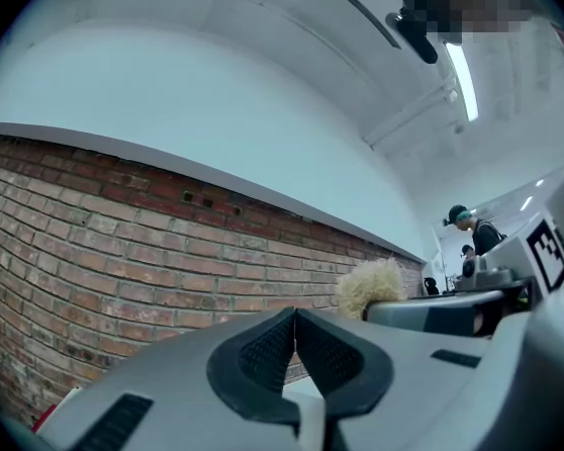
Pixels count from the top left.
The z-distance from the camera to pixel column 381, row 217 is 1123 mm.
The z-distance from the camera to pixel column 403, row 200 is 1969 mm.
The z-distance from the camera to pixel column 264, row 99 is 800 mm.
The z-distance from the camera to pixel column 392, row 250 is 1277 mm.
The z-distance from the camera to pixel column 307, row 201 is 667 mm.
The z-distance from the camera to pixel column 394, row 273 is 99 mm.
